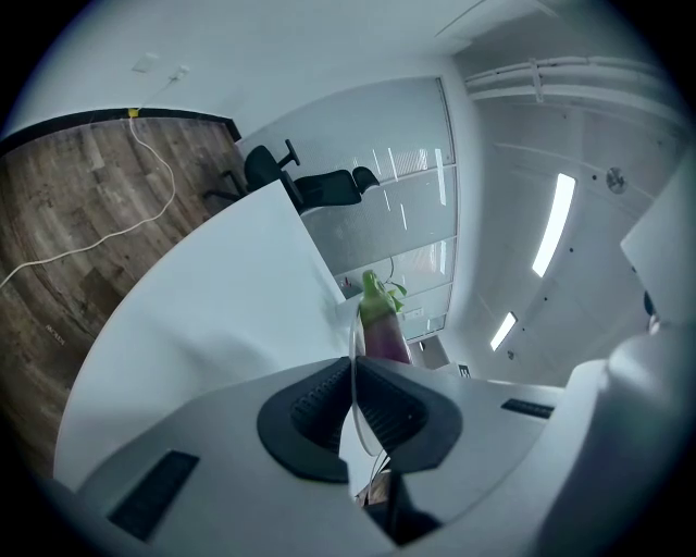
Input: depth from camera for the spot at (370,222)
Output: 210.3 cm.
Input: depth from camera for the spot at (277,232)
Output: 29.7 cm.
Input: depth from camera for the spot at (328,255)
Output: 238.1 cm.
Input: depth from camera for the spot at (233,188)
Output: 118.5 cm.
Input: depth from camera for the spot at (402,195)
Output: 188.4 cm.
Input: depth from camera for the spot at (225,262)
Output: 15.6 cm.
